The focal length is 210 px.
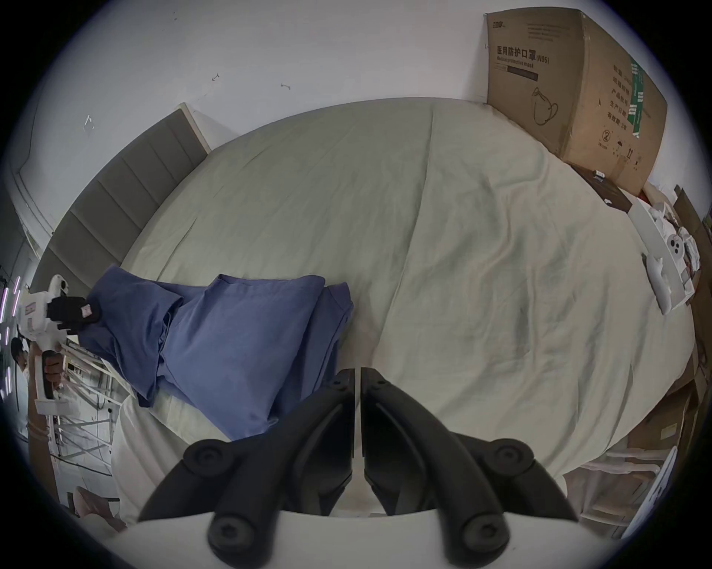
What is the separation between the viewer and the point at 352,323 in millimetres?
198

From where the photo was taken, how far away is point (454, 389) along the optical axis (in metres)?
0.150

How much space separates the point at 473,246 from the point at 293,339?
222 millimetres

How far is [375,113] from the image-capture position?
0.548 meters

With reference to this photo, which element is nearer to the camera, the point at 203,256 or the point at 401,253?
the point at 401,253

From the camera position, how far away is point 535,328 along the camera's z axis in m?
0.157

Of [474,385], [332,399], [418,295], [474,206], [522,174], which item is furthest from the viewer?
[522,174]

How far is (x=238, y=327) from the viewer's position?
8.49 inches

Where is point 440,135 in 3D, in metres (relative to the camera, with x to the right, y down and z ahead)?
(0.198, -0.349, 0.386)

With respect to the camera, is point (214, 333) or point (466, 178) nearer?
point (214, 333)

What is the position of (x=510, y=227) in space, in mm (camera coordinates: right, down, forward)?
(204, -76, 222)

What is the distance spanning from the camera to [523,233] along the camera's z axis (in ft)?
0.700

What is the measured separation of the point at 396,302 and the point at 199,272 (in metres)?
0.312

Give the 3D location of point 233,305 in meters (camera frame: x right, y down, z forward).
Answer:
(-0.158, 0.027, 0.243)

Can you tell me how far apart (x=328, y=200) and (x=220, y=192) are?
0.345 metres

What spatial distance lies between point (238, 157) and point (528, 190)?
2.662 ft

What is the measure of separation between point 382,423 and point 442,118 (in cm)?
70.9

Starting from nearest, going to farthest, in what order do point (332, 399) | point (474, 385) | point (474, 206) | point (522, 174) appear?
point (332, 399), point (474, 385), point (474, 206), point (522, 174)

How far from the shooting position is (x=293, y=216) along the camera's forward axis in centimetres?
30.2

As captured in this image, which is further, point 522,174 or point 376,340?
point 522,174

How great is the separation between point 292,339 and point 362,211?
188 mm

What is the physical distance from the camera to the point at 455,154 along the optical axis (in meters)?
0.331

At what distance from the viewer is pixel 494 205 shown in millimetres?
245
